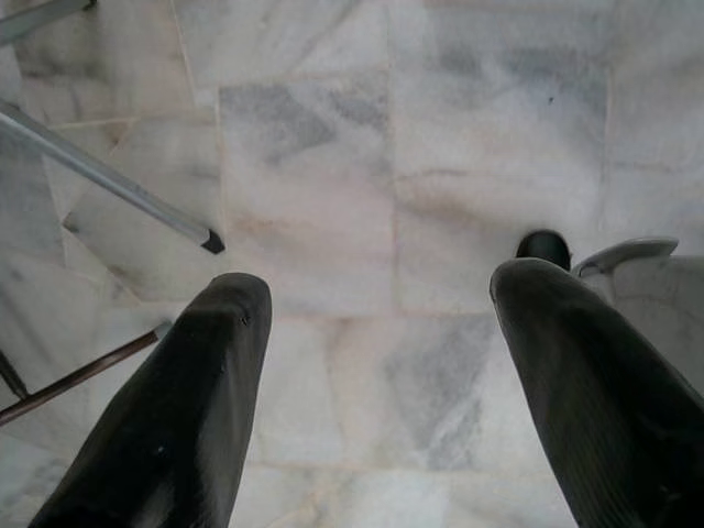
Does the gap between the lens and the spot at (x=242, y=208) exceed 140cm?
no
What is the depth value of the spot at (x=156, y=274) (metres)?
0.755m
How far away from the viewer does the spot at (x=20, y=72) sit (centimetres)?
76.9cm
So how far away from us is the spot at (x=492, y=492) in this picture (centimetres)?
67.7cm
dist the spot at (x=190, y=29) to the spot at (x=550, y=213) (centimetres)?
59.6cm
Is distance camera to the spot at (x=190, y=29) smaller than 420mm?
no
